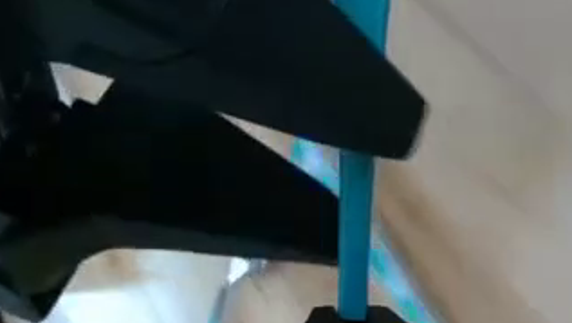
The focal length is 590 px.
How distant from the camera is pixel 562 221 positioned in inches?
6.41

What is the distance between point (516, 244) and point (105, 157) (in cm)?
12.0

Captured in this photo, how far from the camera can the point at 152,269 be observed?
330 millimetres

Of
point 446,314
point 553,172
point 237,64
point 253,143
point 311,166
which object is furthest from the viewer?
point 311,166

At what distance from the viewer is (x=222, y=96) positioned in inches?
3.32

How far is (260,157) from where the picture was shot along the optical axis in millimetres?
133

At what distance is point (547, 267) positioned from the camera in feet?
0.54

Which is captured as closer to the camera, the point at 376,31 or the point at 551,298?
the point at 376,31

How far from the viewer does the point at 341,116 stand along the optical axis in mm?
85

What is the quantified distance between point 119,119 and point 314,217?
52mm

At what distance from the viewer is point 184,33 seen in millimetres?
80

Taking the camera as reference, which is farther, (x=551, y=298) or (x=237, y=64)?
(x=551, y=298)

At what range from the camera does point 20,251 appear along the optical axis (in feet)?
0.42

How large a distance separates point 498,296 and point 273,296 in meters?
0.11

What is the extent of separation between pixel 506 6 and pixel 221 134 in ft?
0.31

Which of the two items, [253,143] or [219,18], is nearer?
[219,18]

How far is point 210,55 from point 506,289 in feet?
0.44

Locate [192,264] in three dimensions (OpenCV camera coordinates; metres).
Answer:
(-0.048, 0.053, 0.300)

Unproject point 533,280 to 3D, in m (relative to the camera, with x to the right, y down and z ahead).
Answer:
(0.074, 0.035, 0.169)

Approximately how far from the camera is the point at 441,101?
19.1cm

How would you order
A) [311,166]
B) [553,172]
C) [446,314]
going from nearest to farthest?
[553,172] → [446,314] → [311,166]

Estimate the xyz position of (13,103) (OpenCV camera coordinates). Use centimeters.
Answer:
(-5.8, -1.2, 12.9)

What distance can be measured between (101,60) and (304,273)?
0.564 feet
